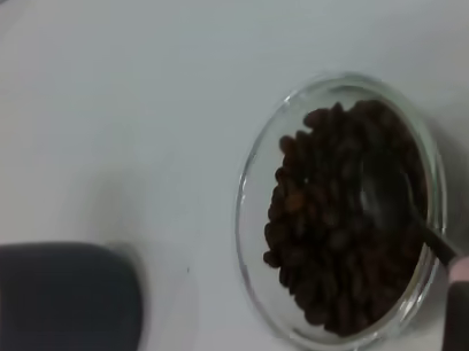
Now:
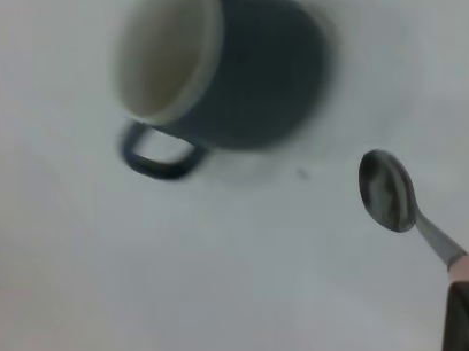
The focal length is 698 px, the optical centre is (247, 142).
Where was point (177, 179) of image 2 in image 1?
out of view
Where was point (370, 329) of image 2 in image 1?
out of view
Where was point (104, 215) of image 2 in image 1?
out of view
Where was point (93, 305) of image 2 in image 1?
out of view
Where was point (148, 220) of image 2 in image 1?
out of view
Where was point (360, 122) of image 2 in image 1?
out of view
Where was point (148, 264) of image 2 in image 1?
out of view
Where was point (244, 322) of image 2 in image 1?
out of view
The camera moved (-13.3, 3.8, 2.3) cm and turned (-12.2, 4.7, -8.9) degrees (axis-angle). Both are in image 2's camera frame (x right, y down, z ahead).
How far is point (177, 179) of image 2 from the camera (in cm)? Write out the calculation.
In image 1: out of view, so can't triangulate
Estimated depth ≈ 44.9 cm
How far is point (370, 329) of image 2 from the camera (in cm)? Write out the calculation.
In image 1: out of view, so can't triangulate
Estimated depth ≈ 34.5 cm
